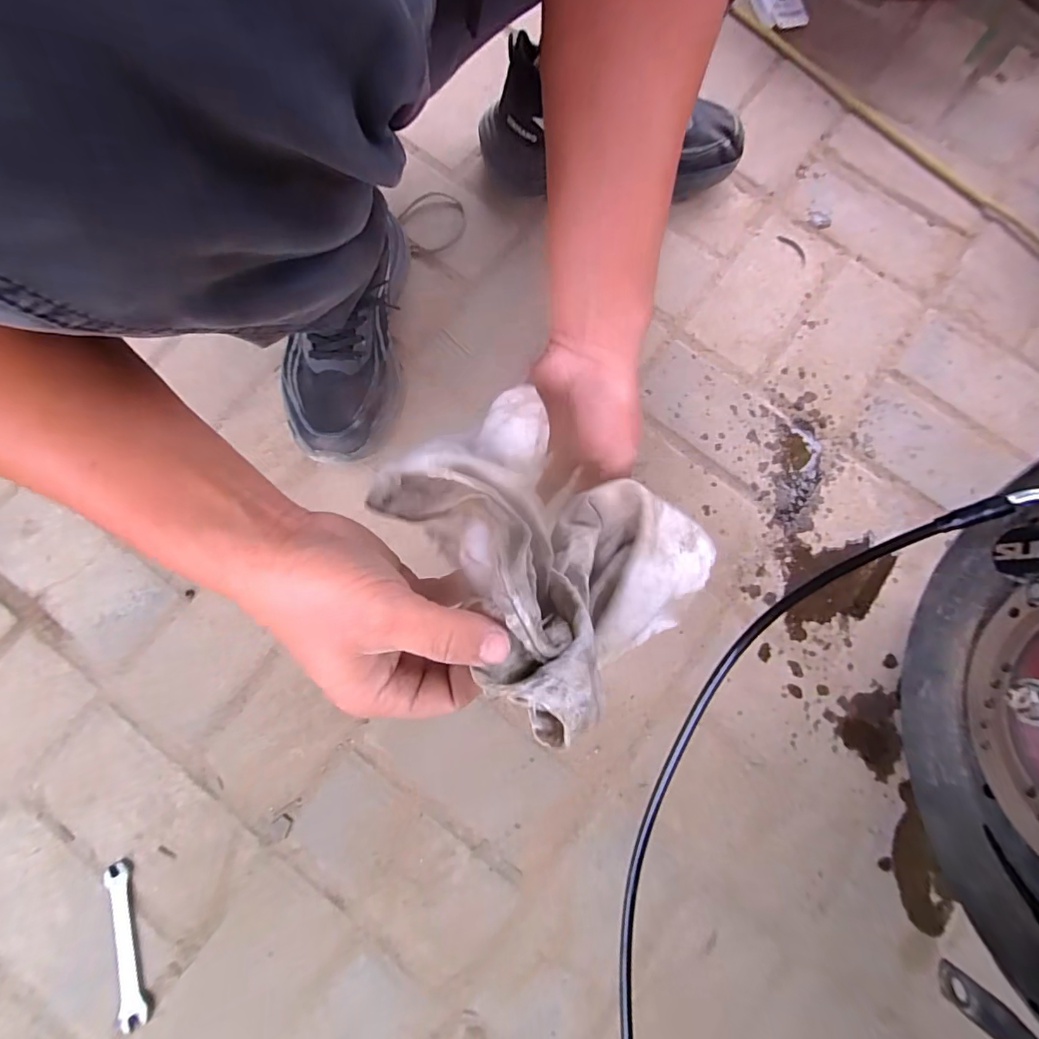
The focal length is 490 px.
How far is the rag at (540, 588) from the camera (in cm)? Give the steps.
Endpoints: (367, 494), (599, 707)
Real size ~ 17.1 cm
Size in pixels = sqrt((599 - 367)**2 + (707 - 494)**2) = 315 px
Distance = focal length * real size / size in pixels = 490 * 17.1 / 315 = 26.6 cm
